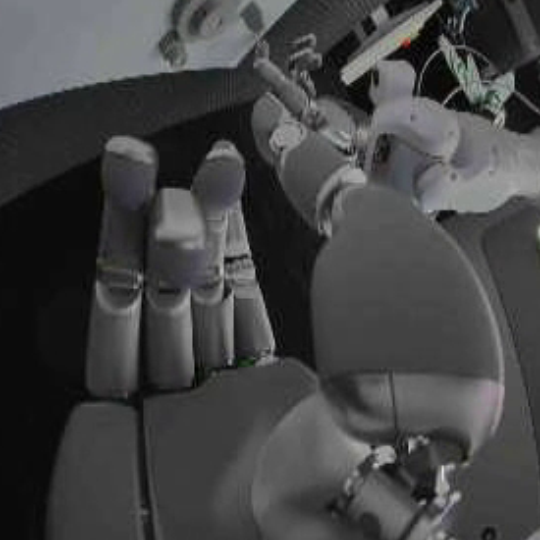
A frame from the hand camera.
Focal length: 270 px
- Estimate how far from the lens point (97,136) is. Use a full sentence.
- The depth of point (97,136) is 0.231 metres.
- What's the camera depth reading for point (482,238)? Use a full sentence.
- In this image, the depth of point (482,238) is roughly 1.840 metres.
- how far away is point (226,95) from the camera in this shot
Use a full sentence.
- Point (226,95) sits 0.430 metres from the camera.
- What's the camera depth reading for point (79,99)? Use a full sentence.
- The distance between the camera and point (79,99) comes out to 0.161 metres.
- From the camera, how far is point (69,142)? Use a full sentence.
- The camera is separated from point (69,142) by 0.199 metres.
